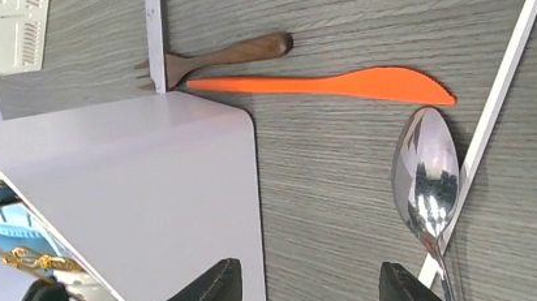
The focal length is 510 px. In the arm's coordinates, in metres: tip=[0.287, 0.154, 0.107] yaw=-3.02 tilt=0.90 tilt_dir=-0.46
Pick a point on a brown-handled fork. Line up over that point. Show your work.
Brown-handled fork: pixel (270, 46)
Where the gripper would land: (467, 189)
Gap right in the picture ~ -0.118 m
Gap up in the picture ~ 0.044 m
Picture right, in the arm's axes = (cos(yaw), sin(yaw)) = (cos(-3.02), sin(-3.02)) = (-0.993, -0.121)
Picture up, in the arm's axes = (-sin(yaw), cos(yaw)) = (0.121, -0.993)
Move = gap right * picture right + gap up * picture up = -0.118 * (-0.993, -0.121) + 0.044 * (0.121, -0.993) = (0.122, -0.029) m
New position = tip + move = (0.287, 0.154) + (0.122, -0.029) = (0.409, 0.125) m
Length of the move = sqrt(0.122**2 + (-0.029)**2) = 0.125 m
Lined up to begin with (within 0.02 m)? 0.125 >= 0.02, so no
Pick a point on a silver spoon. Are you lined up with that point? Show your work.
Silver spoon: pixel (426, 170)
Where the gripper would land: (467, 189)
Gap right in the picture ~ -0.018 m
Gap up in the picture ~ 0.004 m
Picture right, in the arm's axes = (cos(yaw), sin(yaw)) = (cos(-3.02), sin(-3.02)) = (-0.993, -0.121)
Picture up, in the arm's axes = (-sin(yaw), cos(yaw)) = (0.121, -0.993)
Move = gap right * picture right + gap up * picture up = -0.018 * (-0.993, -0.121) + 0.004 * (0.121, -0.993) = (0.018, -0.002) m
New position = tip + move = (0.287, 0.154) + (0.018, -0.002) = (0.305, 0.152) m
Length of the move = sqrt(0.018**2 + (-0.002)**2) = 0.018 m
Lined up (within 0.02 m)? 0.018 < 0.02, so yes
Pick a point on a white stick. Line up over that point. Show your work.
White stick: pixel (525, 22)
Where the gripper would land: (467, 189)
Gap right in the picture ~ 0.012 m
Gap up in the picture ~ 0.064 m
Picture right, in the arm's axes = (cos(yaw), sin(yaw)) = (cos(-3.02), sin(-3.02)) = (-0.993, -0.121)
Picture up, in the arm's axes = (-sin(yaw), cos(yaw)) = (0.121, -0.993)
Move = gap right * picture right + gap up * picture up = 0.012 * (-0.993, -0.121) + 0.064 * (0.121, -0.993) = (-0.004, -0.065) m
New position = tip + move = (0.287, 0.154) + (-0.004, -0.065) = (0.283, 0.089) m
Length of the move = sqrt((-0.004)**2 + (-0.065)**2) = 0.065 m
Lined up to begin with (within 0.02 m)? 0.065 >= 0.02, so no
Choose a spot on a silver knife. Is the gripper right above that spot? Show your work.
Silver knife: pixel (154, 20)
Where the gripper would land: (467, 189)
Gap right in the picture ~ -0.236 m
Gap up in the picture ~ 0.050 m
Picture right, in the arm's axes = (cos(yaw), sin(yaw)) = (cos(-3.02), sin(-3.02)) = (-0.993, -0.121)
Picture up, in the arm's axes = (-sin(yaw), cos(yaw)) = (0.121, -0.993)
Move = gap right * picture right + gap up * picture up = -0.236 * (-0.993, -0.121) + 0.050 * (0.121, -0.993) = (0.240, -0.021) m
New position = tip + move = (0.287, 0.154) + (0.240, -0.021) = (0.527, 0.133) m
Length of the move = sqrt(0.240**2 + (-0.021)**2) = 0.241 m
Lined up (within 0.02 m)? 0.241 >= 0.02, so no
